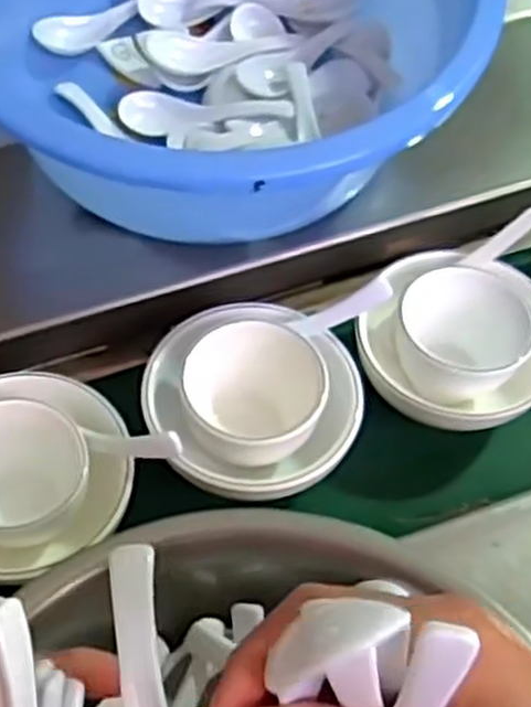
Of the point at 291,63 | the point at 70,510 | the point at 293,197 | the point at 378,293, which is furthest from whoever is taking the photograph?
the point at 291,63

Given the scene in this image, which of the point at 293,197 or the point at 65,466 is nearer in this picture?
the point at 65,466

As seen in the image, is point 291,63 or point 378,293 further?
point 291,63

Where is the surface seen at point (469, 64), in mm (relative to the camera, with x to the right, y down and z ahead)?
(110, -156, 490)

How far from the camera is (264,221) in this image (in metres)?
0.548

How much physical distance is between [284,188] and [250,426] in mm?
146

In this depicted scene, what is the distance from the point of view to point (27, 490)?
0.465 metres

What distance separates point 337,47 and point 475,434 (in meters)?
0.292

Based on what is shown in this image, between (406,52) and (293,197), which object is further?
(406,52)

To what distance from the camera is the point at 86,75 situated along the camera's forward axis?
1.995 ft

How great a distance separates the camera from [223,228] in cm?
54.7

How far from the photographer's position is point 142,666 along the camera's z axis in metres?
0.250

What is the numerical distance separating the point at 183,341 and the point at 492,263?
0.190 meters

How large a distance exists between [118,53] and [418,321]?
0.925ft

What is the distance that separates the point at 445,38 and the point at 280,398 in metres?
0.240

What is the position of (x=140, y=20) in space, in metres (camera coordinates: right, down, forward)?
(-0.088, -0.232, 0.625)

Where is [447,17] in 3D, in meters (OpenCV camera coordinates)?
(0.108, -0.200, 0.542)

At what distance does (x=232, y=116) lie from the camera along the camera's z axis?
22.57 inches

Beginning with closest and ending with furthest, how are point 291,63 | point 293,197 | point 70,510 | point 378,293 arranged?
point 70,510, point 378,293, point 293,197, point 291,63

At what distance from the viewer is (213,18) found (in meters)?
0.635

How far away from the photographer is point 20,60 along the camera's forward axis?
0.596m

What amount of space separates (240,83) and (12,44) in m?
0.155

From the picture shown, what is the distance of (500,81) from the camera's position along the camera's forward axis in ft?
2.095
